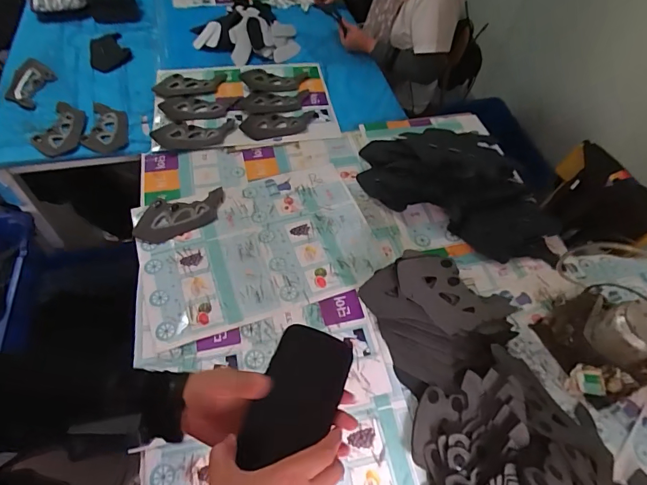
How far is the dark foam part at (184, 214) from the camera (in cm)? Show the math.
Endpoints: (132, 232), (225, 194)
Actual size ≈ 24.4 cm
Size in pixels = √((225 - 132)² + (232 - 194)²) = 100 px
Focal length ≈ 410 px
Depth = focal length · actual size / size in pixels = 410 · 24.4 / 100 = 100.0 cm
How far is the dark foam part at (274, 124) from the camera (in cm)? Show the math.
Endpoints: (239, 125), (314, 119)
Actual size ≈ 21.9 cm
Size in pixels = √((314 - 239)² + (125 - 119)²) = 75 px
Depth = focal length · actual size / size in pixels = 410 · 21.9 / 75 = 119.7 cm
